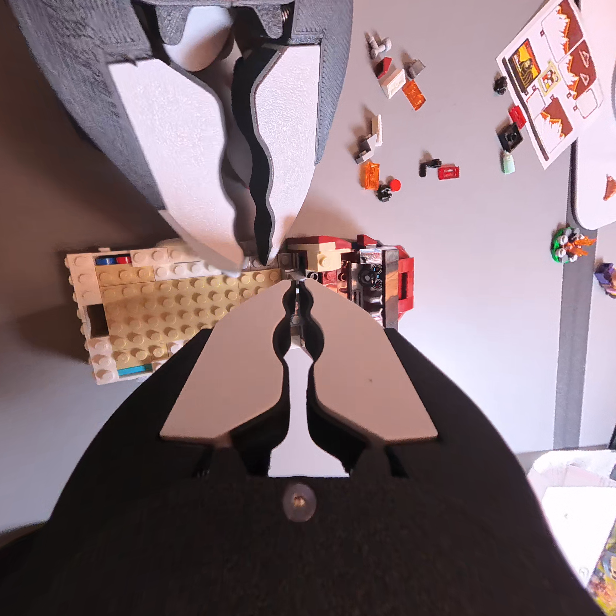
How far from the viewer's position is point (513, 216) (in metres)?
0.245

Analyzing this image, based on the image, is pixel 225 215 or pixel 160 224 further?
pixel 160 224

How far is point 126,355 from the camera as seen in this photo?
0.143 meters

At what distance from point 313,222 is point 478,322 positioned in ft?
0.577

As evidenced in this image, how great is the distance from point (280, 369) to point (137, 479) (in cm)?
3.9

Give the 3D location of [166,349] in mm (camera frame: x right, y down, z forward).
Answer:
(-75, 22, 150)

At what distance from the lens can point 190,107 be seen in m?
0.084

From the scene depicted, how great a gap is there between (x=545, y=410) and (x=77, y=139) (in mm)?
454

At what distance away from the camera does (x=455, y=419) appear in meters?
0.069

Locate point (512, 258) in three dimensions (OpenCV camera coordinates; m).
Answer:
(0.178, -0.044, 0.255)

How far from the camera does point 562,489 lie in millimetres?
316

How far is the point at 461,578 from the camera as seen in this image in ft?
0.141

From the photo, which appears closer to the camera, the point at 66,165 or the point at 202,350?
the point at 202,350

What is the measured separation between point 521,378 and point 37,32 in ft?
1.251

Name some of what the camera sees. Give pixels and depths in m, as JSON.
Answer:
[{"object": "darker grey strip", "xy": [570, 329], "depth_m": 0.307}]

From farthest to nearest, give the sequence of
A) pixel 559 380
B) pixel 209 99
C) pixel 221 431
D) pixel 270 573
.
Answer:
pixel 559 380, pixel 209 99, pixel 221 431, pixel 270 573

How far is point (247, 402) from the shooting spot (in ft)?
0.235

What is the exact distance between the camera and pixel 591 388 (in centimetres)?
34.6
